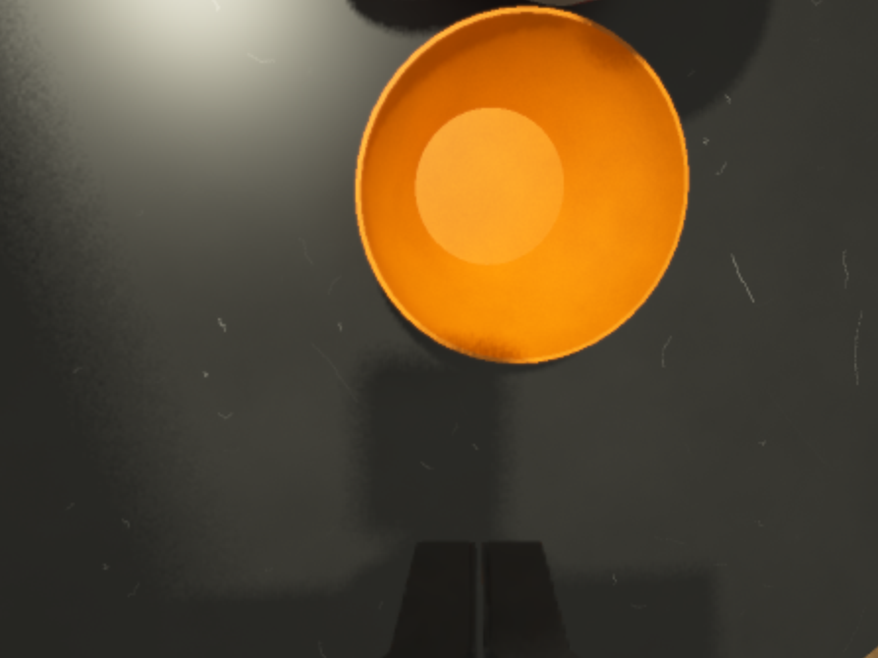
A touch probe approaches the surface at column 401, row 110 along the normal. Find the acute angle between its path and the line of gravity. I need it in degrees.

62

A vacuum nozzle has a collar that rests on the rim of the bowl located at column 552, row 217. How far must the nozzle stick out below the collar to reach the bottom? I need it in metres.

0.038

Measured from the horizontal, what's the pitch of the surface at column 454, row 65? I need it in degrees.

61

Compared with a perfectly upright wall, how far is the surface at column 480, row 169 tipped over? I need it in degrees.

90

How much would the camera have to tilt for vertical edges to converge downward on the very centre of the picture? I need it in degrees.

19

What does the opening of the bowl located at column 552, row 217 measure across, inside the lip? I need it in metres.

0.090

